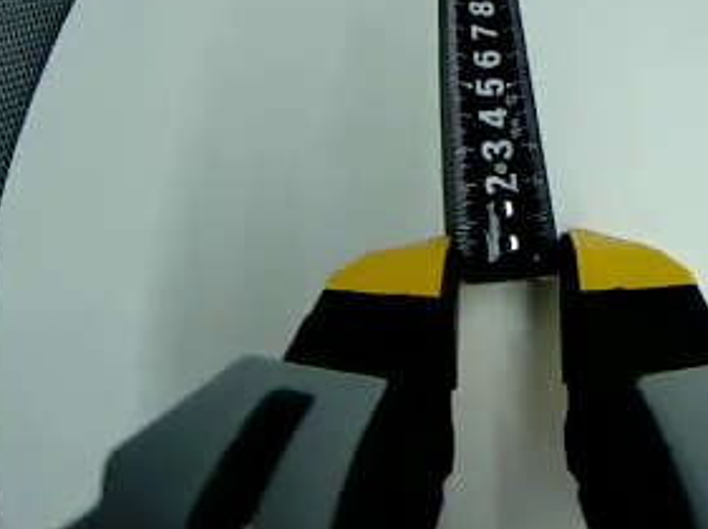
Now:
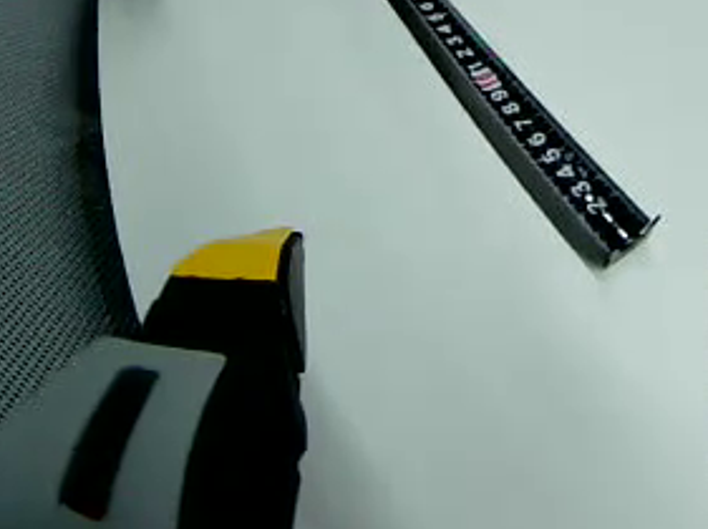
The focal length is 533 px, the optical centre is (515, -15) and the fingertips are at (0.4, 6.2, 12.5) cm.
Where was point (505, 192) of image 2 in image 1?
[424, 109]
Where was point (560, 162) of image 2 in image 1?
[496, 102]
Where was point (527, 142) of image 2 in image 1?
[472, 59]
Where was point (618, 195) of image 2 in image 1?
[537, 180]
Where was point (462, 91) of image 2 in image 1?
out of view
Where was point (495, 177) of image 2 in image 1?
[423, 87]
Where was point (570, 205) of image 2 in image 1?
[467, 164]
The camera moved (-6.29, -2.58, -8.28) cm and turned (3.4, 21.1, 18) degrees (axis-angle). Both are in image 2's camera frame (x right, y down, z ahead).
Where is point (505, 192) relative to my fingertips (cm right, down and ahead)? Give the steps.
Same point in image 1: (424, 109)
Lens distortion: small
Corrected for the turn = (424, 109) rotated by (-3.4, -21.1, -18) degrees = (256, 221)
Disparity in x = 256 - 505 = -249 px
Pixels from centre = 256 - 515 = -259 px
Depth = (focal length · move right - pixels from centre · move ahead) / disparity = (533 · (-6.29) - (-259) · (-8.28)) / (-249) = (-3352.57 - 2144.52) / (-249) = -5497.09 / (-249) = 22.1 cm
Right of the camera ≈ -0.5 cm
Down from the camera ≈ 9.0 cm
Offset = (right, down, depth) - fingertips = (-0.5, 9.0, 22.1) - (0.4, 6.2, 12.5) = (-0.9, 2.8, 9.6) cm
Would closing now pinch that exact spot? no
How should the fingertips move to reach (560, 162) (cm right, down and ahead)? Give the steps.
Same point in image 1: (496, 102)
Lens distortion: small
Corrected for the turn = (496, 102) rotated by (-3.4, -21.1, -18) degrees = (337, 178)
Disparity in x = 337 - 560 = -223 px
Pixels from centre = 337 - 515 = -178 px
Depth = (focal length · move right - pixels from centre · move ahead) / disparity = (533 · (-6.29) - (-178) · (-8.28)) / (-223) = (-3352.57 - 1473.84) / (-223) = -4826.41 / (-223) = 21.6 cm
Right of the camera ≈ 1.9 cm
Down from the camera ≈ 7.5 cm
Offset = (right, down, depth) - fingertips = (1.9, 7.5, 21.6) - (0.4, 6.2, 12.5) = (1.5, 1.3, 9.1) cm
Would closing now pinch that exact spot? no
